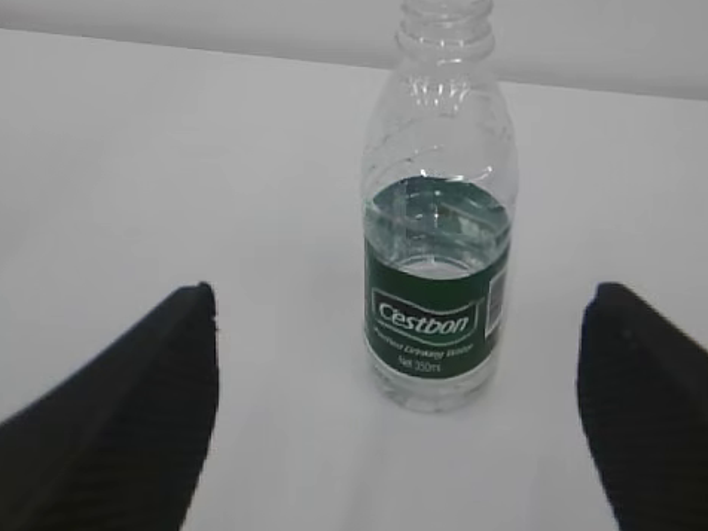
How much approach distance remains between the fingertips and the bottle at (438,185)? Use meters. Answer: approx. 0.126 meters
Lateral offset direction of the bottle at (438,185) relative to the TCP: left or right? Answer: right
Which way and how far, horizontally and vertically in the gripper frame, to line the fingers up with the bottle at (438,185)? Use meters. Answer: 0.018 meters to the right; 0.040 meters down
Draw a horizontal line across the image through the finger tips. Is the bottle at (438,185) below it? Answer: no
